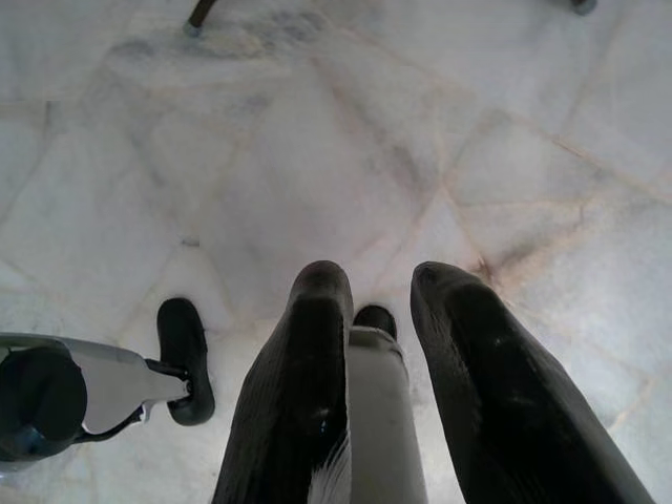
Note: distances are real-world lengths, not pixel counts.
How far do you reckon the spot at pixel (x=117, y=265) is from the spot at pixel (x=336, y=246)?
38.1 cm.

Need depth of the spot at pixel (x=355, y=195) from the camera.
67.2 cm.

What's the range from the camera to the spot at pixel (x=328, y=225)?
67.4 cm.

What's the distance to the spot at pixel (x=527, y=43) from the camera position?
66.2 cm.

How far does the spot at pixel (x=583, y=210) lie from the point of view of this shot?
62.6 cm.

